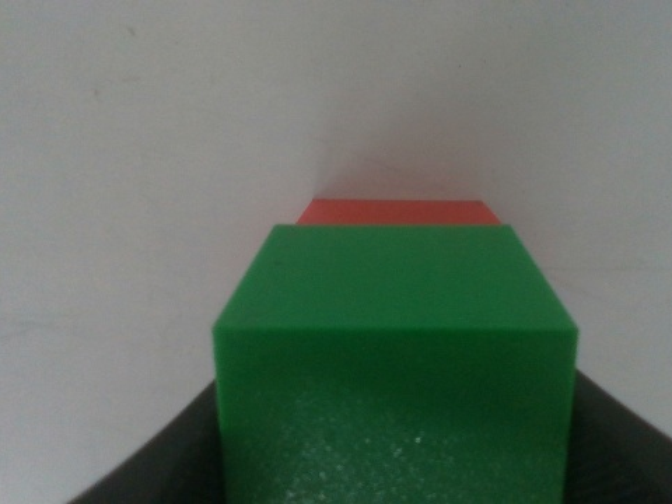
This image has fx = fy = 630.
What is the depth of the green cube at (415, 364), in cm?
9.4
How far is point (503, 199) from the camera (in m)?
0.18
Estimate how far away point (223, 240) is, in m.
0.18
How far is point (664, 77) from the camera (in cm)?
17.2
